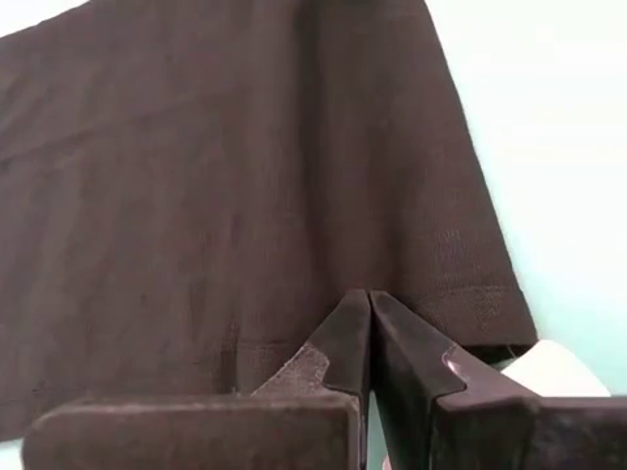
Operator: Depth to point [372, 344], please.
1: 4.7 cm 2: 1.3 cm 3: 2.5 cm 4: 8.9 cm
Robot: 4
Operator: distance camera point [272, 214]
1: 5.0 cm 2: 8.5 cm 3: 3.0 cm 4: 14.4 cm
Robot: 4
Operator: Estimate the distance that separates point [530, 218] and point [152, 238].
1: 13.1 cm 2: 4.6 cm 3: 7.8 cm 4: 2.8 cm
Robot: 1
Operator: dist point [416, 410] to point [375, 72]?
1: 12.4 cm 2: 6.2 cm 3: 24.7 cm 4: 49.2 cm
Robot: 1
Operator: Compute the depth of point [596, 124] in camera coordinates.
1: 6.5 cm 2: 1.7 cm 3: 3.3 cm 4: 12.7 cm
Robot: 4
Operator: What's the distance to point [375, 72] from the camera position?
1: 7.8 cm 2: 15.4 cm
Robot: 2
Operator: Depth check: which is nearer the camera, point [416, 410] or point [530, 218]?
1: point [416, 410] 2: point [530, 218]
Robot: 1
Operator: Could you estimate how far point [152, 238] is from the camera?
1: 30.0 cm 2: 16.3 cm 3: 4.8 cm 4: 8.8 cm
Robot: 2
